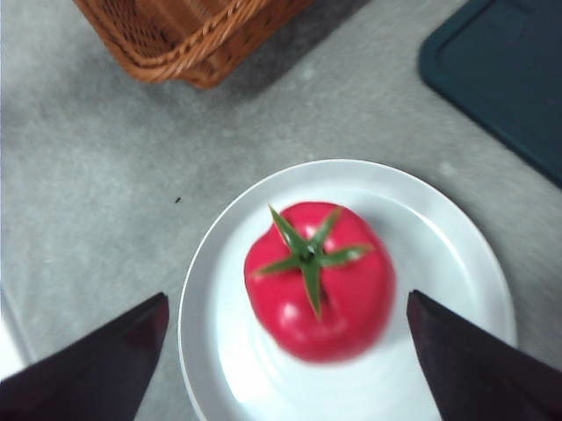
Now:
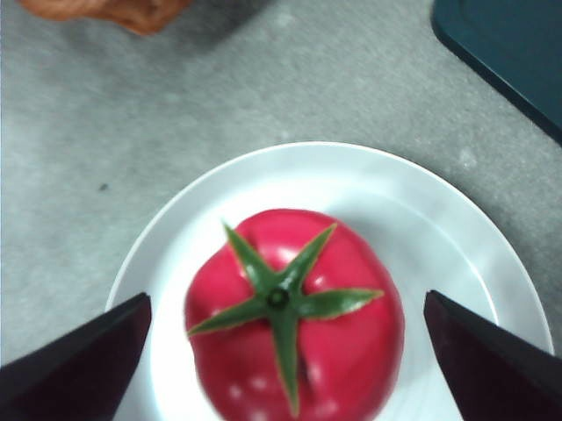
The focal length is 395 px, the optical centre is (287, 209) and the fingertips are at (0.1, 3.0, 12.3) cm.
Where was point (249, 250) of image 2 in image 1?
[288, 226]
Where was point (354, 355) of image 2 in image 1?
[357, 290]
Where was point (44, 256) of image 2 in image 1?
[134, 251]
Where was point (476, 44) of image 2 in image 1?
[451, 85]
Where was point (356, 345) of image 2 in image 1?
[359, 283]
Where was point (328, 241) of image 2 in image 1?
[339, 219]
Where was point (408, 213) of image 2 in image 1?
[404, 210]
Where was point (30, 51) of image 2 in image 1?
[120, 102]
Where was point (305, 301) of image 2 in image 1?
[325, 257]
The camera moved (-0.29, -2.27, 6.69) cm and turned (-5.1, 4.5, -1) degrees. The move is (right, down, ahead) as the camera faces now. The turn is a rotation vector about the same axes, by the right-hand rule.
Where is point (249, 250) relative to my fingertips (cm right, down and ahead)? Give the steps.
Match in image 1: (288, 226)
Lens distortion: small
Without the rotation = (288, 226) rotated by (5.1, -4.5, 1) degrees = (257, 191)
Disparity in y = 191 − 250 = -59 px
Pixels from centre = 191 − 209 = -18 px
Depth = (focal length × move down − pixels from centre × move ahead) ÷ disparity = (395 × (-2.27) − (-18) × 6.69) ÷ (-59) = (-896.65 − (-120.42)) ÷ (-59) = -776.23 ÷ (-59) = 13.2 cm
Right of the camera = (x − centre x) × depth ÷ focal length = (249 − 287) × 13.2 ÷ 395 = -1.3 cm
Down from the camera = (y − centre y) × depth ÷ focal length = (250 − 209) × 13.2 ÷ 395 = 1.4 cm
Offset = (right, down, depth) − fingertips = (-1.3, 1.4, 13.2) − (0.1, 3.0, 12.3) = (-1.4, -1.6, 0.9) cm
Is that point where the fingertips would close? maybe
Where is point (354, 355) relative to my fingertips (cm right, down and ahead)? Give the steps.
Match in image 1: (357, 290)
Lens distortion: small
Without the rotation = (357, 290) rotated by (5.1, -4.5, 1) degrees = (324, 254)
Disparity in y = 254 − 355 = -101 px
Pixels from centre = 254 − 209 = 45 px
Depth = (focal length × move down − pixels from centre × move ahead) ÷ disparity = (395 × (-2.27) − 45 × 6.69) ÷ (-101) = (-896.65 − 301.05) ÷ (-101) = -1197.7 ÷ (-101) = 11.9 cm
Right of the camera = (x − centre x) × depth ÷ focal length = (354 − 287) × 11.9 ÷ 395 = 2.0 cm
Down from the camera = (y − centre y) × depth ÷ focal length = (355 − 209) × 11.9 ÷ 395 = 4.4 cm
Offset = (right, down, depth) − fingertips = (2.0, 4.4, 11.9) − (0.1, 3.0, 12.3) = (1.9, 1.4, -0.4) cm
Is that point where the fingertips would close? maybe
